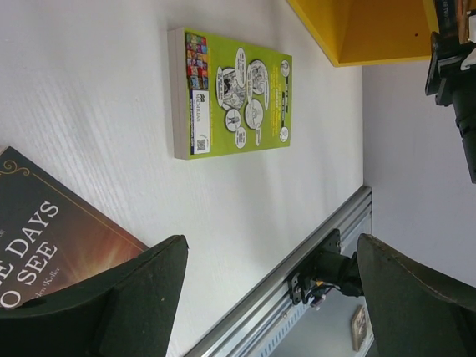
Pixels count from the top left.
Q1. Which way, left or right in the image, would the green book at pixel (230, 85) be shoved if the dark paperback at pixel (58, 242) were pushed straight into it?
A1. right

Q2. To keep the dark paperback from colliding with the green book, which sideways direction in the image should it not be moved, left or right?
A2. right

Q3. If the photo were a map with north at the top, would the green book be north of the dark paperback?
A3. yes

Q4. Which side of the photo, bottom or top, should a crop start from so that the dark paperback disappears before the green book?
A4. bottom

